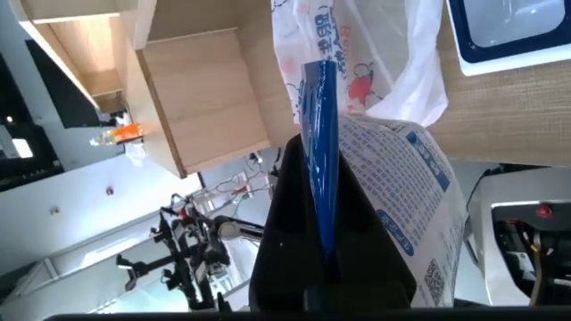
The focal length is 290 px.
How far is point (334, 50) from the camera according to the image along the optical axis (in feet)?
1.398

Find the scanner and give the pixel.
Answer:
[508,26]

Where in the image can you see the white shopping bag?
(375, 53)

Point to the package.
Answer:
(415,193)
